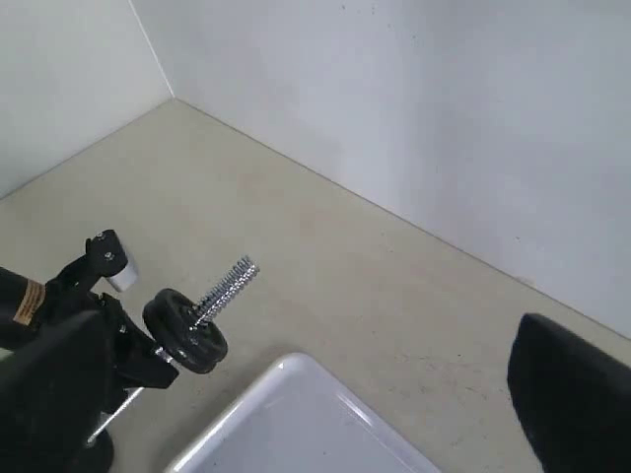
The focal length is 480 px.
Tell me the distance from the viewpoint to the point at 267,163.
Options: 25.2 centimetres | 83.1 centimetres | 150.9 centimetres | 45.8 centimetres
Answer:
83.1 centimetres
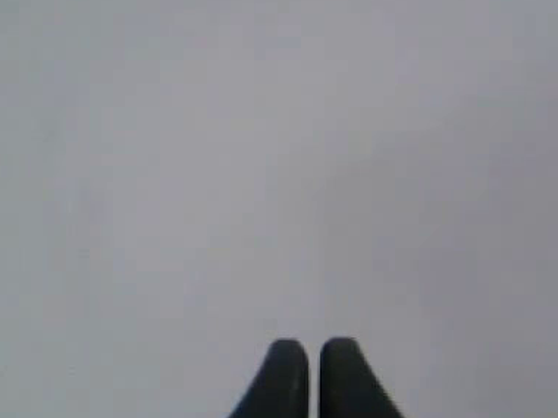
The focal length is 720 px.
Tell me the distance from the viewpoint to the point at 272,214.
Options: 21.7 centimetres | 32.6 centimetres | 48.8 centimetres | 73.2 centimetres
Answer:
73.2 centimetres
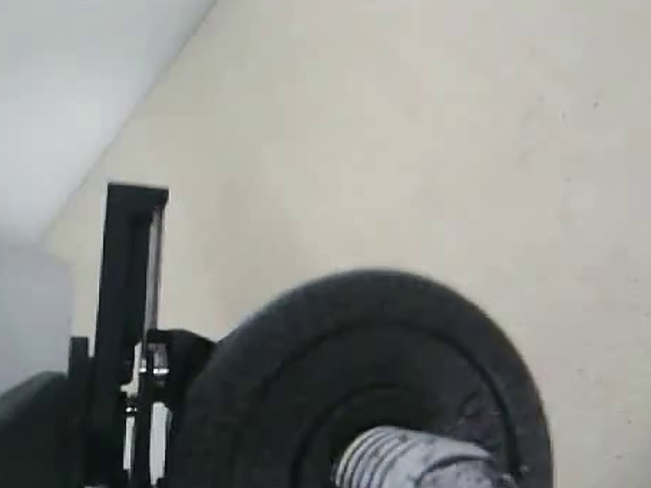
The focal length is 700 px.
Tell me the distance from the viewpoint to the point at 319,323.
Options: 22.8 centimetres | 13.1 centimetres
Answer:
13.1 centimetres
